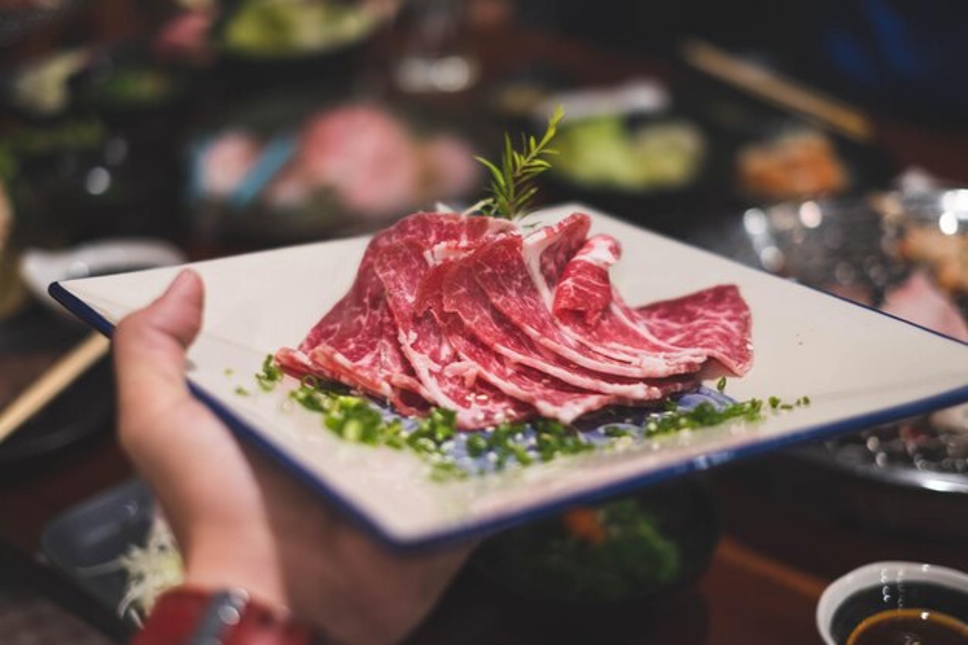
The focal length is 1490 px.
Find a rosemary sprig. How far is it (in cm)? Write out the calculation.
Location: (518, 172)
Edge pixels: (490, 215), (560, 107)
Apparent size = sqrt((560 - 490)^2 + (215 - 107)^2) = 129 px
Actual size ≈ 4.6 cm
Distance = focal length * actual size / apparent size = 1490 * 4.6 / 129 = 53.1 cm
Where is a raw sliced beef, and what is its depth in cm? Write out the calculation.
Location: (514, 325)
Edge pixels: (282, 348), (746, 334)
Apparent size = sqrt((746 - 282)^2 + (348 - 334)^2) = 464 px
Actual size ≈ 16.4 cm
Distance = focal length * actual size / apparent size = 1490 * 16.4 / 464 = 52.7 cm
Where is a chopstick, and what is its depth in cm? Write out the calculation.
Location: (778, 90)
Edge pixels: (682, 47), (872, 132)
Apparent size = sqrt((872 - 682)^2 + (132 - 47)^2) = 208 px
Actual size ≈ 15.2 cm
Distance = focal length * actual size / apparent size = 1490 * 15.2 / 208 = 108.9 cm
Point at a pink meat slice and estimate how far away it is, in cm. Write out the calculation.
Location: (521, 344)
Edge pixels: (426, 285), (654, 399)
Apparent size = sqrt((654 - 426)^2 + (399 - 285)^2) = 255 px
Actual size ≈ 9.0 cm
Distance = focal length * actual size / apparent size = 1490 * 9.0 / 255 = 52.6 cm
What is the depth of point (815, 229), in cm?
77.2
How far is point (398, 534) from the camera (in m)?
0.40
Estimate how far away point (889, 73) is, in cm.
117.2
